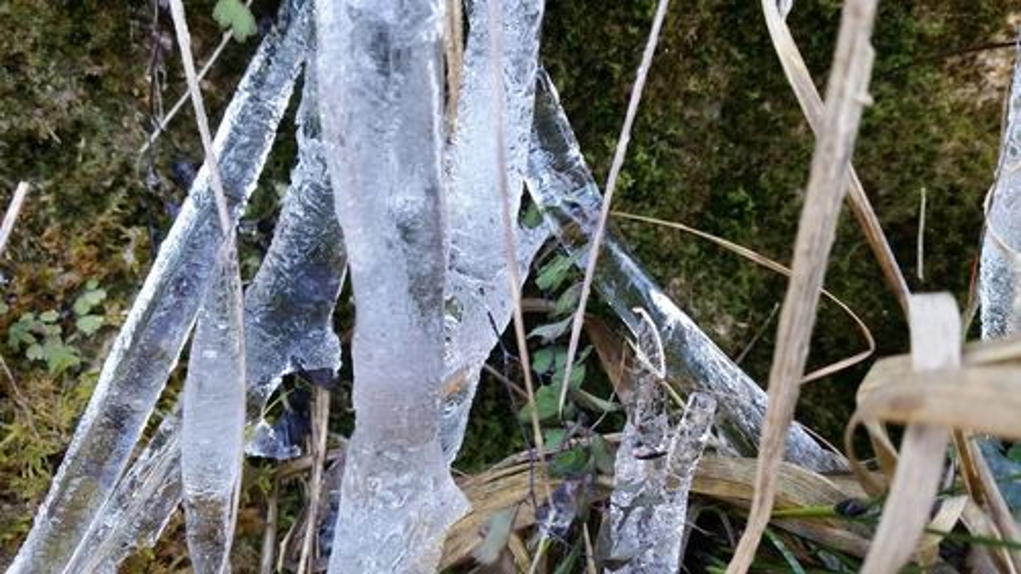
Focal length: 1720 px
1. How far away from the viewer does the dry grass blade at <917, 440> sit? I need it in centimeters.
49.4 cm
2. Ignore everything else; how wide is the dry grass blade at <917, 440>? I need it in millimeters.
12 mm
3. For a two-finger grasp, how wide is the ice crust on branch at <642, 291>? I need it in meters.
0.019 m
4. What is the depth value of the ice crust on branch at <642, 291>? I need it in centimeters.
69.4 cm
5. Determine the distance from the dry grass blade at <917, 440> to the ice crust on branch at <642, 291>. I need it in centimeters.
21.5 cm
